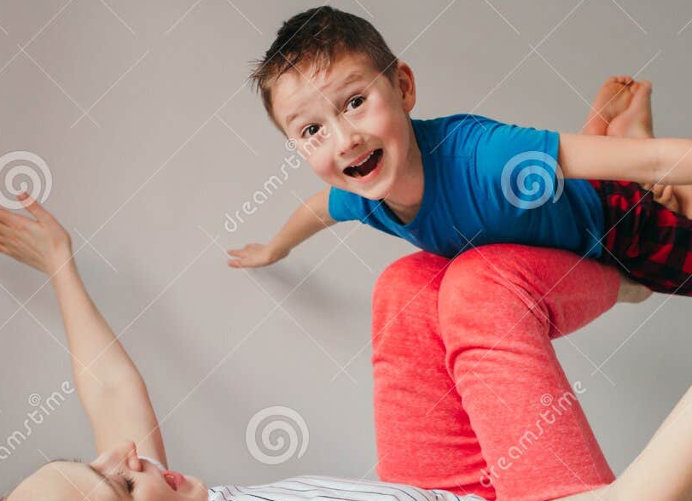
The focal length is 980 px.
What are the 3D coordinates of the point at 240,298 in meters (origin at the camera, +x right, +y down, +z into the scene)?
(-0.21, 0.10, 1.96)

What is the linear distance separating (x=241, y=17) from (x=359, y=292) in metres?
0.60

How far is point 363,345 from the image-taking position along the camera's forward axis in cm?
207

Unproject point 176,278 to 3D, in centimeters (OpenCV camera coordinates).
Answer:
(-32, 6, 190)

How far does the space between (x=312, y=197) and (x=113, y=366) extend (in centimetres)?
52

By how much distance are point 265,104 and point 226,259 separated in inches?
21.2

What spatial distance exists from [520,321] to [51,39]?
1028mm

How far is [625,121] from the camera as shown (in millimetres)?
1751

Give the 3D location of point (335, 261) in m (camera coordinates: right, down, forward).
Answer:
(-0.02, 0.02, 2.06)

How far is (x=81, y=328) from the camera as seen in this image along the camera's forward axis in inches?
62.9

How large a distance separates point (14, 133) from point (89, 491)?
956 millimetres

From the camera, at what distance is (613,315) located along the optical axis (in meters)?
2.36

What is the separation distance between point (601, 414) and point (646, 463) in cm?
151

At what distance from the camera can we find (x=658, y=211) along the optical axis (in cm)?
160

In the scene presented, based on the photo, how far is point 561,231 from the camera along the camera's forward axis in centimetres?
151

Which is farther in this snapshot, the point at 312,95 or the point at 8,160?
the point at 8,160

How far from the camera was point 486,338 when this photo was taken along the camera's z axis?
1.33 meters

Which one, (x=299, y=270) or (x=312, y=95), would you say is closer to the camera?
(x=312, y=95)

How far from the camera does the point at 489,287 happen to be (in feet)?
4.49

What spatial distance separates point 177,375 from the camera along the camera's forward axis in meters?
1.89

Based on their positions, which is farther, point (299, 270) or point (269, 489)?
point (299, 270)
